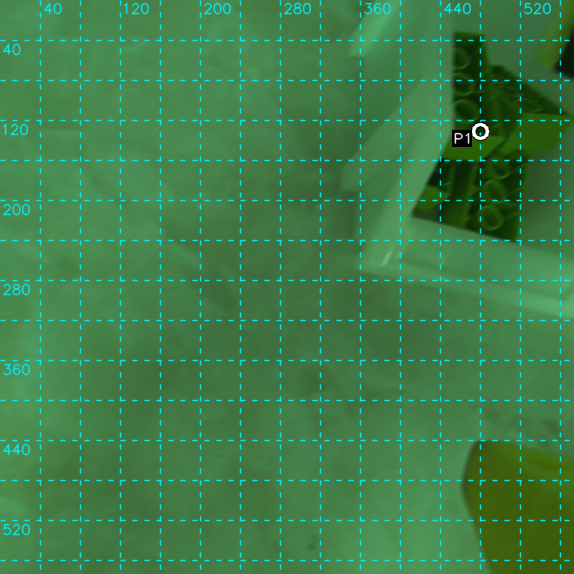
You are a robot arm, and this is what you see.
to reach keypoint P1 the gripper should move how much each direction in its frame Right: 0.120 metres / up: 0.042 metres / forward: 0.166 metres.
